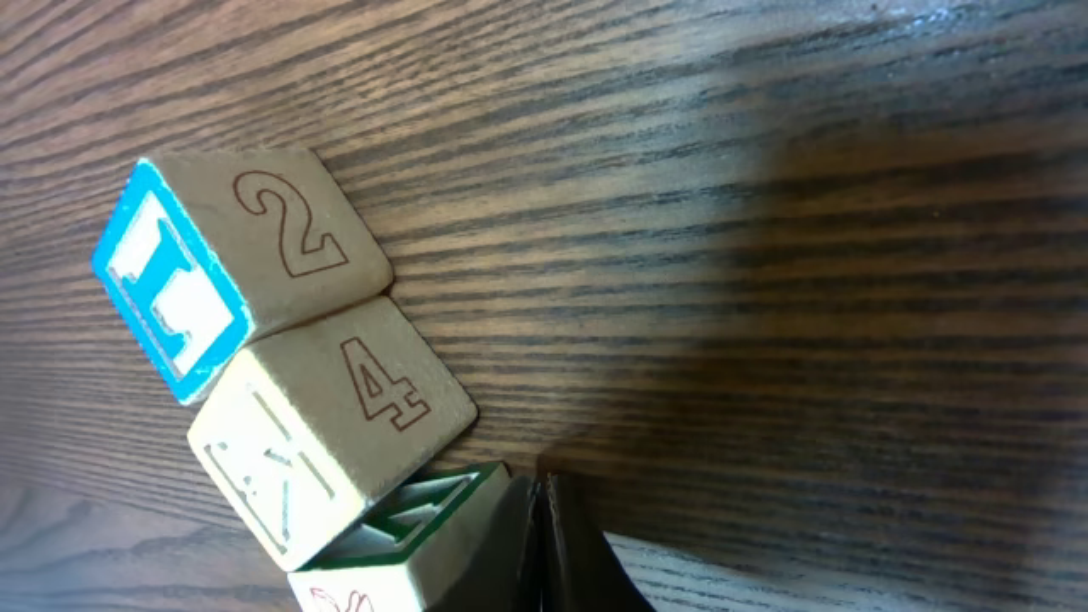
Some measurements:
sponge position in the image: not in view
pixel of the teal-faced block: (240, 255)
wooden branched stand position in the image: can't see any wooden branched stand
